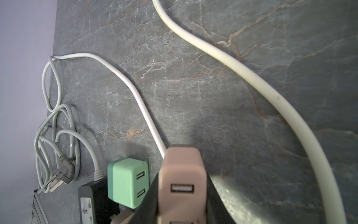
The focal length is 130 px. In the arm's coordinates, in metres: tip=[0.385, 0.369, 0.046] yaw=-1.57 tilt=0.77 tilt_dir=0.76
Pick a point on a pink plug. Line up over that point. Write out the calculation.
Pink plug: at (182, 185)
Going straight down, the gripper lands at: (196, 165)
Error right in the picture: about 0.018 m, after correcting for the viewing angle (in raw pixels, the point is left of the landing spot)
Error up in the picture: about 0.010 m, after correcting for the viewing angle (in raw pixels, the point is below the landing spot)
Picture right, in the arm's axes = (cos(yaw), sin(yaw)) = (cos(-1.57), sin(-1.57)) = (0.001, -1.000)
Picture up, in the arm's axes = (-sin(yaw), cos(yaw)) = (1.000, 0.001)
Move = error right * picture right + error up * picture up = 0.018 * (0.001, -1.000) + 0.010 * (1.000, 0.001) = (0.010, -0.018) m
Target = tip + move = (0.385, 0.369) + (0.010, -0.018) = (0.395, 0.351) m
Length of the move = sqrt(0.010^2 + (-0.018)^2) = 0.021 m
Lined up already (within 0.02 m)? 0.021 >= 0.02, so no
